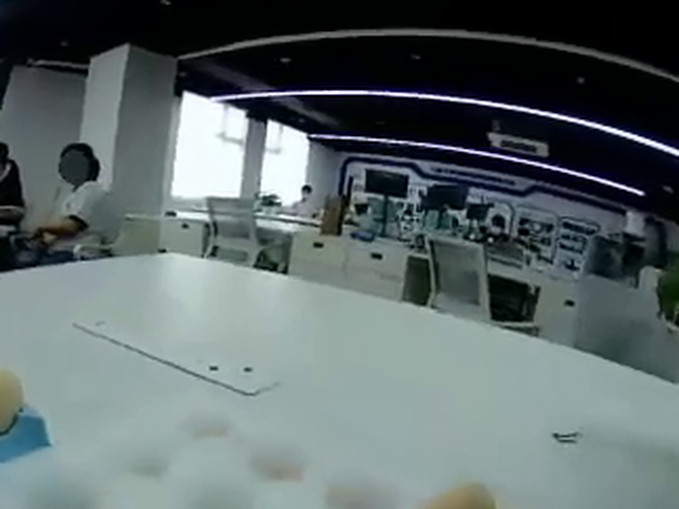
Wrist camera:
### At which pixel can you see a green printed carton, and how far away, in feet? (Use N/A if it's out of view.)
N/A

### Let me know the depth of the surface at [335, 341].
about 1.8 ft

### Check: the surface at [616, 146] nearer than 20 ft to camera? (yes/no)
yes

